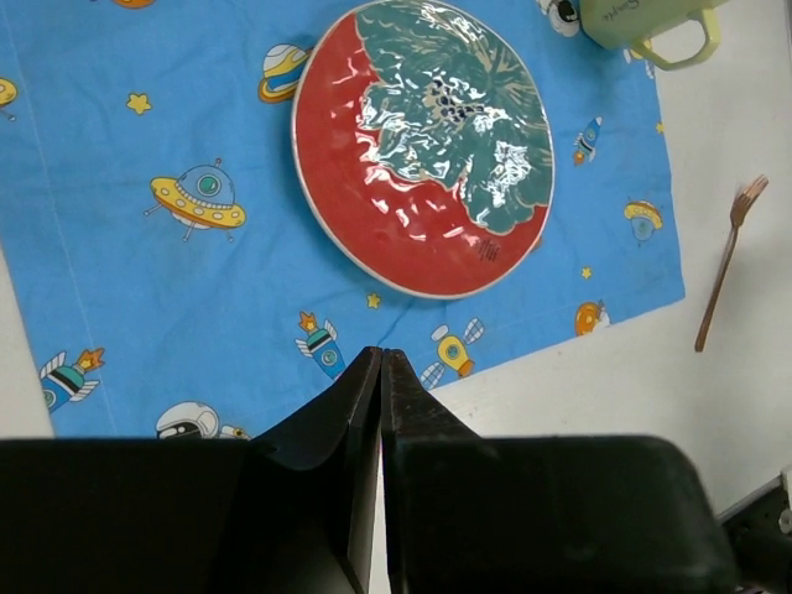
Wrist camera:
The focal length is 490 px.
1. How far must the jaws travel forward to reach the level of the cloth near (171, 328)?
about 0.093 meters
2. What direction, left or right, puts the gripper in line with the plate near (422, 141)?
right
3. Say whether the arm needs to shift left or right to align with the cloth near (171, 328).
left
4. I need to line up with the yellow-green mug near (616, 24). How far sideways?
right by 0.195 meters
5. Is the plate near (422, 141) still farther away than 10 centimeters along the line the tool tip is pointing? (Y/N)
Y
